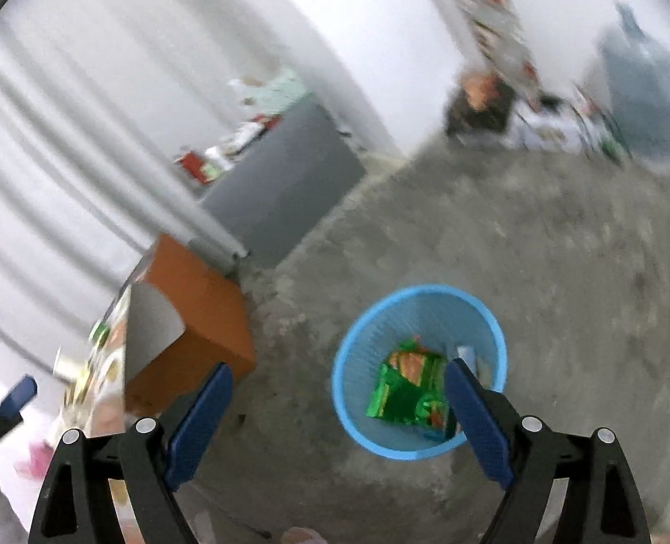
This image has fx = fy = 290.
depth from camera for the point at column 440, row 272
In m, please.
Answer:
Roughly 0.699 metres.
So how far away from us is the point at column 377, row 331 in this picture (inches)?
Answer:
Roughly 19.6 inches.
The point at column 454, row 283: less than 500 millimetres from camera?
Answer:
No.
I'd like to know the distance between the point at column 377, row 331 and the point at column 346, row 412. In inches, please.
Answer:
Roughly 6.6 inches.
